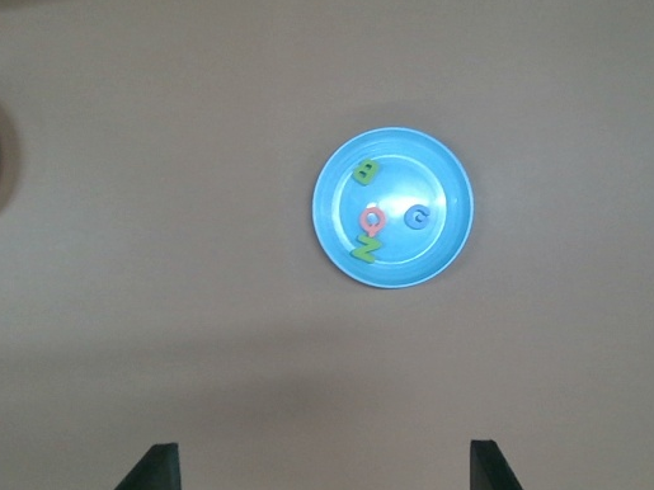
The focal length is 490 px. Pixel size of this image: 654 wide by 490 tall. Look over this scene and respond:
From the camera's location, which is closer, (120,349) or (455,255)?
(455,255)

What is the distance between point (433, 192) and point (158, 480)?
0.539m

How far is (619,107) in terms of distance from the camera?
0.608 metres

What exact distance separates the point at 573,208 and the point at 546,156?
75 millimetres

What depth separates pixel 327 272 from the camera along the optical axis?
25.08 inches

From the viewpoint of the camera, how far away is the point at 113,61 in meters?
0.662

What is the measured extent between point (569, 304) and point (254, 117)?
0.471 metres

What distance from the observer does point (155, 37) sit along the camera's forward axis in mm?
658

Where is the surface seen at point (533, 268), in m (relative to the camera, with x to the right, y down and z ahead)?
(0.266, 0.030, 0.615)

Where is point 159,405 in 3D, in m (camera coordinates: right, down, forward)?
(-0.221, 0.213, 0.652)

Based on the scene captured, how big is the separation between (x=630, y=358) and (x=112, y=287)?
683 millimetres

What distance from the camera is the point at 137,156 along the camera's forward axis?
0.658m

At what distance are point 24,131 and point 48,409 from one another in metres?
0.368

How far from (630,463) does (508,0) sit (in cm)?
62.0

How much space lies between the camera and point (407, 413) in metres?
0.627

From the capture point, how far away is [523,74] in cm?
61.9

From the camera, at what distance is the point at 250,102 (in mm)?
647

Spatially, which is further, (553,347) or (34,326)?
(34,326)

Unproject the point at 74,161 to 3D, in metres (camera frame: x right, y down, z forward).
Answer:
(-0.328, -0.108, 0.665)

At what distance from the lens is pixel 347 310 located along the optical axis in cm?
63.5
